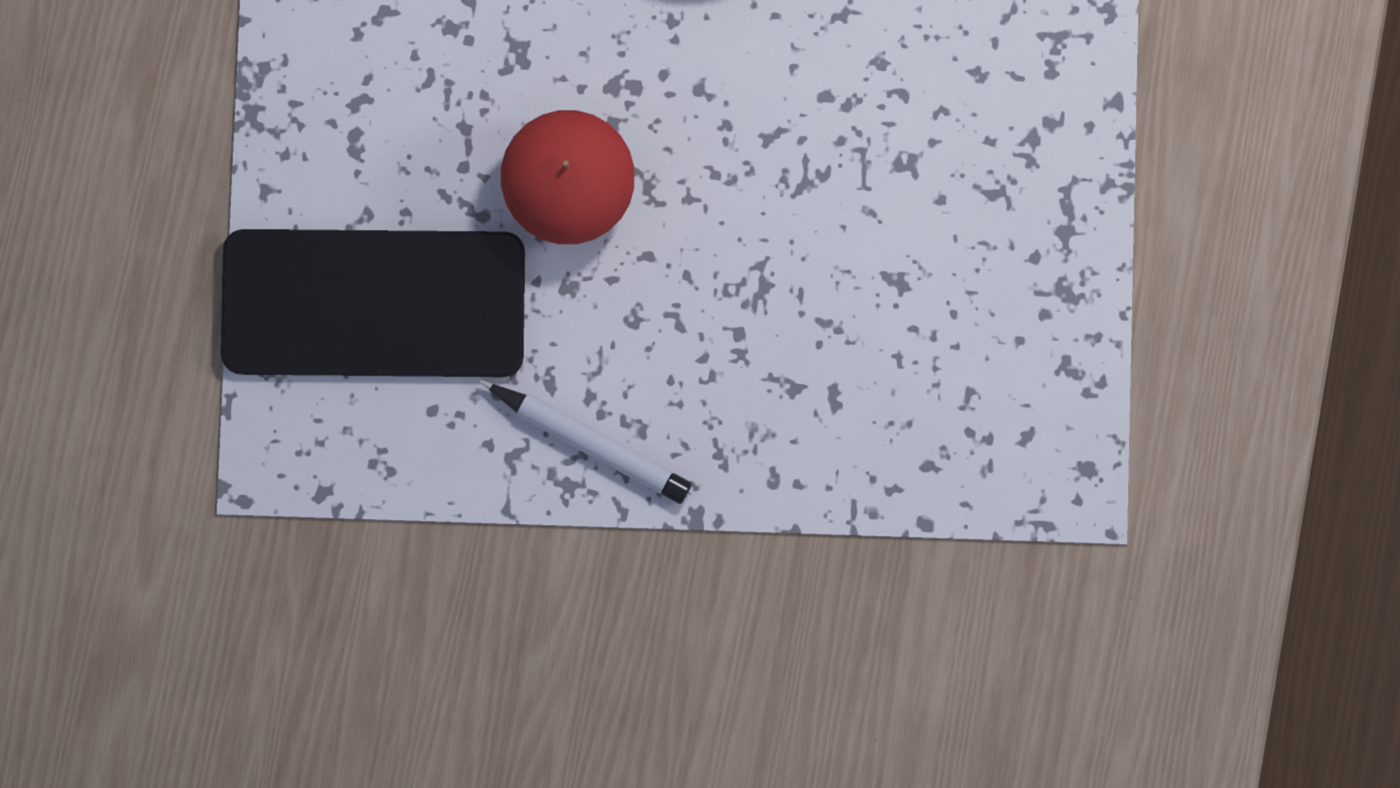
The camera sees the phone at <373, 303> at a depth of 2.26 m.
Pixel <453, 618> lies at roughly 2.25 m from the camera.
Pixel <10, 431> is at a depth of 2.26 m.
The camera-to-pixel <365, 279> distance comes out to 2.26 m.
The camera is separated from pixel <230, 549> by 2.25 m.
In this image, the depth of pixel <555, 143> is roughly 2.22 m.
